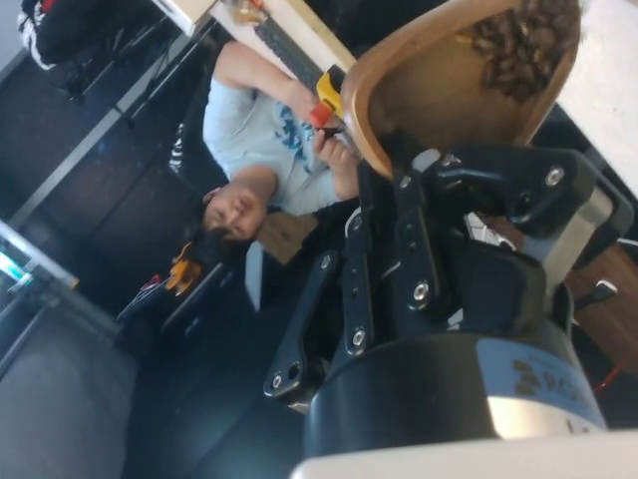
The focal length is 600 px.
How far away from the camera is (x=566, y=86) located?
19.38 inches

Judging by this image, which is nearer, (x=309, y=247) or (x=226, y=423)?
(x=226, y=423)

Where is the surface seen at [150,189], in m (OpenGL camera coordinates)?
(-1.059, 0.378, -3.767)

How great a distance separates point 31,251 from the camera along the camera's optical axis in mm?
3699

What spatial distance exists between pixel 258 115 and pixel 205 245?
0.396 metres

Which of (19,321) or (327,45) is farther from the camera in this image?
(19,321)

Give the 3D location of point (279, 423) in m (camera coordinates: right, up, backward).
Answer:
(-0.168, -0.706, -2.474)

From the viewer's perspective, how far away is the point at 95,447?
2.930 metres

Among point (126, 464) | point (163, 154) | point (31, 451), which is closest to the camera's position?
point (31, 451)

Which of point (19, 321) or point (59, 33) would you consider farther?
point (19, 321)

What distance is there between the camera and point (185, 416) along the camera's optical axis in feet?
9.977

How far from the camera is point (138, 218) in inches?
150.30

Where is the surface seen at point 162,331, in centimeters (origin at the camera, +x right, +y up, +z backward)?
(-106.5, -55.0, -409.6)

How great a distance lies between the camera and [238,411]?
274.9 cm

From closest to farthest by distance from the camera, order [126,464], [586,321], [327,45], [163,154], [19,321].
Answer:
[327,45]
[586,321]
[126,464]
[19,321]
[163,154]

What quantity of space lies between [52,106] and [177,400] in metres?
1.822

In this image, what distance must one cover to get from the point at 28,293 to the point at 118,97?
130.7cm

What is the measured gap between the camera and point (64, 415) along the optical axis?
2.952m

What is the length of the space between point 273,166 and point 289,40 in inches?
23.33

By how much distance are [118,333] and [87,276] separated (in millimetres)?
439

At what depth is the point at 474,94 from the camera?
21.4 centimetres

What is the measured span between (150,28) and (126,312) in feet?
5.748

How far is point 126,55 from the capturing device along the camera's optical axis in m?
3.377
